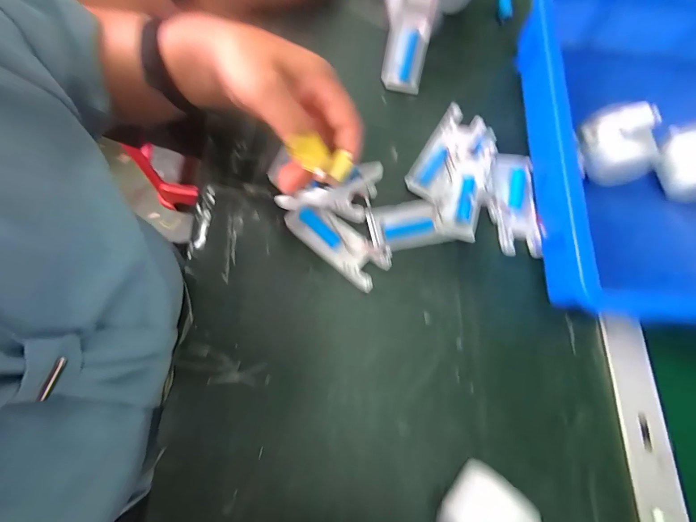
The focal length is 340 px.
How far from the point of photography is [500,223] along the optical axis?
35.0cm

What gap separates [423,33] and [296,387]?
1.286 ft

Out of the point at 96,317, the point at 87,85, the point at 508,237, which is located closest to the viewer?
the point at 96,317

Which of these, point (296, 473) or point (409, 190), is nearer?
point (296, 473)

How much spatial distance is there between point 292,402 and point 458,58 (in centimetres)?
44.2

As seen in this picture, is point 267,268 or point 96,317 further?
point 267,268

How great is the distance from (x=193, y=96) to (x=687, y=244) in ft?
1.71

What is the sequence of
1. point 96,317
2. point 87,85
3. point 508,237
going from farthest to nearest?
point 508,237 → point 87,85 → point 96,317

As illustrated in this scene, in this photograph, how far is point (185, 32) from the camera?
247mm

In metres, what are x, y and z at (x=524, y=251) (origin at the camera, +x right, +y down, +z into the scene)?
(0.182, -0.009, 0.348)

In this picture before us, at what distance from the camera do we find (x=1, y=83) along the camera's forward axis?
0.20 m

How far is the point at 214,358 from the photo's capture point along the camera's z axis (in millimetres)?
303

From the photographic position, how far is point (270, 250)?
337 mm

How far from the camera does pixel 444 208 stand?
339 millimetres

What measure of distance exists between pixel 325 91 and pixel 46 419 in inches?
10.60

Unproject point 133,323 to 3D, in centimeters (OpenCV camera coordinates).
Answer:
(-15.9, 4.6, 25.0)

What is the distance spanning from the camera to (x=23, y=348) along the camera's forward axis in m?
0.19

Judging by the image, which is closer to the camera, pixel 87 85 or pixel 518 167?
pixel 87 85

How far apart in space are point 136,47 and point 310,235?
0.699 ft

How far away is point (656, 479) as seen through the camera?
292mm

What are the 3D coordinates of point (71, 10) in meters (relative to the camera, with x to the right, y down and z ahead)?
(-0.219, -0.198, 0.267)

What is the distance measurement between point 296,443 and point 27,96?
31.4 cm

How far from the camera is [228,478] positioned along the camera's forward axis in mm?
281
